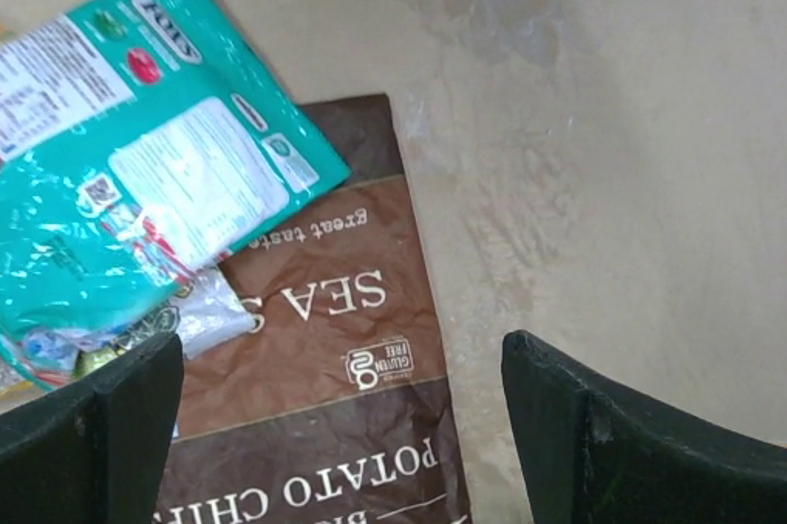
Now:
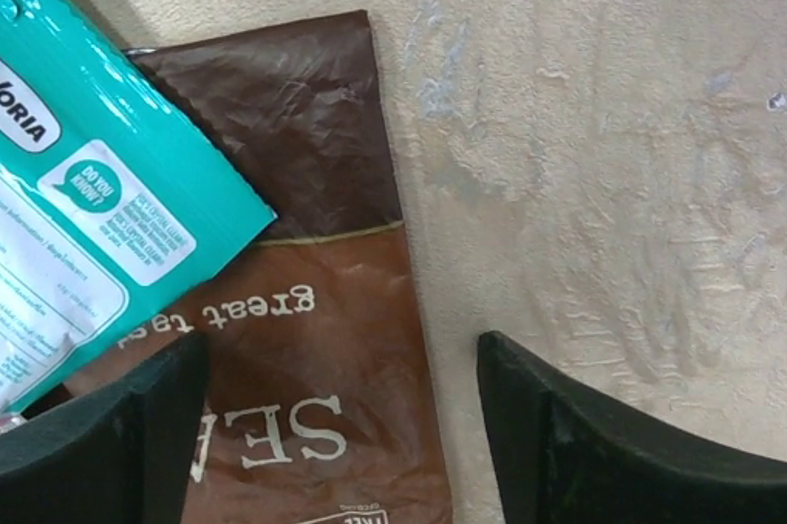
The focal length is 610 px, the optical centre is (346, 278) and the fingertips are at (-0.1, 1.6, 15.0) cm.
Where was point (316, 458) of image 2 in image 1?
[369, 306]
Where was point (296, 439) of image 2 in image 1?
[358, 294]
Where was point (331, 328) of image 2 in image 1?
[374, 229]
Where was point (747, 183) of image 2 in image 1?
[546, 165]
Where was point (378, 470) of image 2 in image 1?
[403, 313]
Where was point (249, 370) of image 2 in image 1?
[333, 257]
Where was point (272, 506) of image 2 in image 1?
[345, 337]
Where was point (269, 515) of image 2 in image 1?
[344, 343]
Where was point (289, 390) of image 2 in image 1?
[354, 267]
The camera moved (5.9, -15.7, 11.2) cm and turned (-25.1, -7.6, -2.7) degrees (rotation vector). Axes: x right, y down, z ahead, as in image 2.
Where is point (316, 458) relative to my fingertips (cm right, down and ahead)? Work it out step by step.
Match in image 1: (369, 306)
Lens distortion: small
With the camera's turn undone = (369, 306) rotated by (25.1, 7.6, 2.7) degrees = (463, 27)
Parallax in y = 27 - 458 = -431 px
Pixels from centre = 27 - 278 = -251 px
Depth = (focal length * move down - pixels from centre * move ahead) / parallax = (610 * (-15.7) - (-251) * 11.2) / (-431) = (-9577 - (-2811.2)) / (-431) = -6765.8 / (-431) = 15.7 cm
Right of the camera = (x - centre x) * depth / focal length = (316 - 346) * 15.7 / 610 = -0.8 cm
Down from the camera = (y - centre y) * depth / focal length = (458 - 278) * 15.7 / 610 = 4.6 cm
Offset = (right, down, depth) - fingertips = (-0.8, 4.6, 15.7) - (-0.1, 1.6, 15.0) = (-0.7, 3.0, 0.7) cm
Between the fingers? no
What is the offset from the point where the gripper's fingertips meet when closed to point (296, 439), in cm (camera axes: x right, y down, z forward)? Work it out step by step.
Match in image 1: (358, 294)
Lens distortion: small
With the camera's turn undone = (358, 294) rotated by (25.1, 7.6, 2.7) degrees = (452, 12)
Parallax in y = 12 - 439 = -427 px
Pixels from centre = 12 - 278 = -266 px
Depth = (focal length * move down - pixels from centre * move ahead) / parallax = (610 * (-15.7) - (-266) * 11.2) / (-427) = (-9577 - (-2979.2)) / (-427) = -6597.8 / (-427) = 15.5 cm
Right of the camera = (x - centre x) * depth / focal length = (296 - 346) * 15.5 / 610 = -1.3 cm
Down from the camera = (y - centre y) * depth / focal length = (439 - 278) * 15.5 / 610 = 4.1 cm
Offset = (right, down, depth) - fingertips = (-1.3, 4.1, 15.5) - (-0.1, 1.6, 15.0) = (-1.2, 2.5, 0.5) cm
Between the fingers? no
